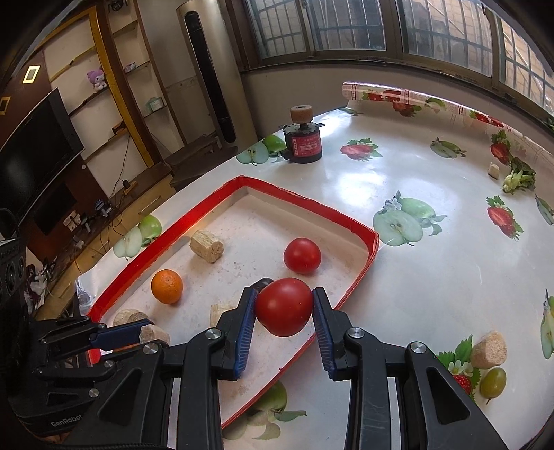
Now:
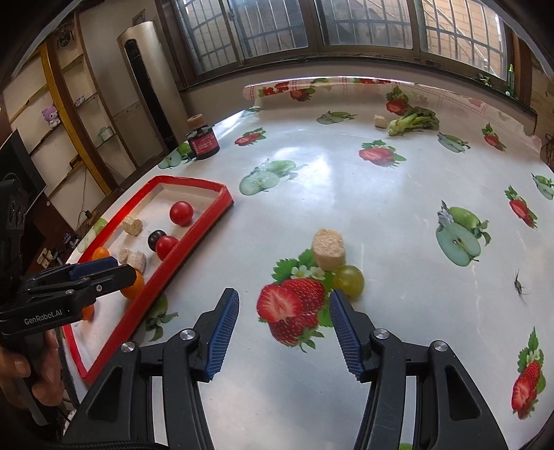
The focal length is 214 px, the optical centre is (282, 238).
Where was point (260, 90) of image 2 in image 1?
[364, 92]
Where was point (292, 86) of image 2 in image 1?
[404, 98]
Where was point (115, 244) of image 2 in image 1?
[175, 263]
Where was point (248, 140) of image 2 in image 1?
[358, 152]
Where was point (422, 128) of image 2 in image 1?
[525, 187]
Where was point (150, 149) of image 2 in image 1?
[201, 127]
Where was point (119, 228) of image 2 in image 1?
[182, 241]
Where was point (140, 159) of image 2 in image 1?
[189, 135]
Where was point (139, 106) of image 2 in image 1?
[195, 81]
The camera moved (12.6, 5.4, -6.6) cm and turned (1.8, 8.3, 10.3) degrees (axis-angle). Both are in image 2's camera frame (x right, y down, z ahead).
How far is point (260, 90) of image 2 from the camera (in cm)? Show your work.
Same point in image 1: (364, 92)
Lens distortion: too large to triangulate
Depth ≈ 46.1 cm
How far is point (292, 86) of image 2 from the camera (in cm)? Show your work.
Same point in image 1: (404, 98)
Lens distortion: too large to triangulate
Depth ≈ 42.5 cm
